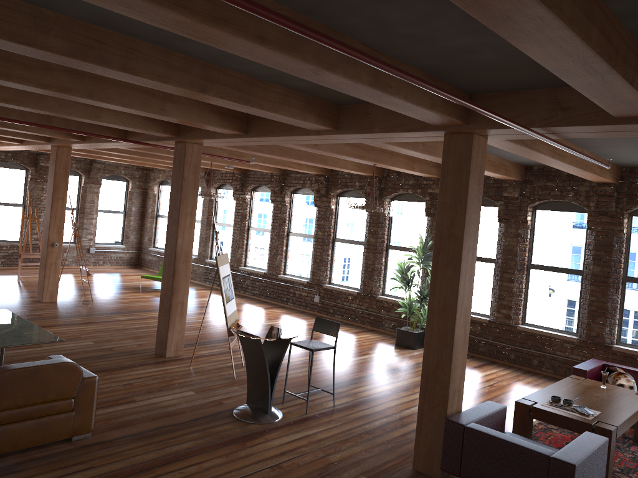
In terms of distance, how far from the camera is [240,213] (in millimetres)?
14341

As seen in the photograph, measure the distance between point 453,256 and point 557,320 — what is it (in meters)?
5.12

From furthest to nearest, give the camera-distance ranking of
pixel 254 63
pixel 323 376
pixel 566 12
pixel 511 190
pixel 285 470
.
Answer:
pixel 511 190 → pixel 323 376 → pixel 285 470 → pixel 254 63 → pixel 566 12

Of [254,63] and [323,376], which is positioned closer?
[254,63]

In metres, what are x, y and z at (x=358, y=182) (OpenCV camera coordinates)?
(0.84, -0.67, 11.75)

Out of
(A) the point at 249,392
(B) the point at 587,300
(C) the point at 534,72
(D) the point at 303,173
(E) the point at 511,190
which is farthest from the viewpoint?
(D) the point at 303,173

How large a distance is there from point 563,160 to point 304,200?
24.1 feet

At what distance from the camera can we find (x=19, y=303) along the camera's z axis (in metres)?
10.5

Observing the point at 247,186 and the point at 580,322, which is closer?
the point at 580,322

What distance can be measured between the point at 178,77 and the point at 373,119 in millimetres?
1992

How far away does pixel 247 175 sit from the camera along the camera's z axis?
559 inches

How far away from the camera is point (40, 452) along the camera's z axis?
468cm

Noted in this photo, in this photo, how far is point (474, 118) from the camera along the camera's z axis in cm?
471

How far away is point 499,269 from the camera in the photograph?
958 centimetres

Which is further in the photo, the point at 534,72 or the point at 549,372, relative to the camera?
the point at 549,372

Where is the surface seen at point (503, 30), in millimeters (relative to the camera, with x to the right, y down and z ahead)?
(816, -808, 2438)

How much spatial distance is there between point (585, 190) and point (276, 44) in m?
7.15

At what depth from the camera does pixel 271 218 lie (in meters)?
13.8

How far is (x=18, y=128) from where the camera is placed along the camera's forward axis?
8893 mm

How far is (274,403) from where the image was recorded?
642 centimetres

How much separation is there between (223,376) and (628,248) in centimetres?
630

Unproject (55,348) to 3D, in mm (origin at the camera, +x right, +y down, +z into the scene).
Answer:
(-3708, 1904, 7756)

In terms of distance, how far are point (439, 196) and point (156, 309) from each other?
311 inches
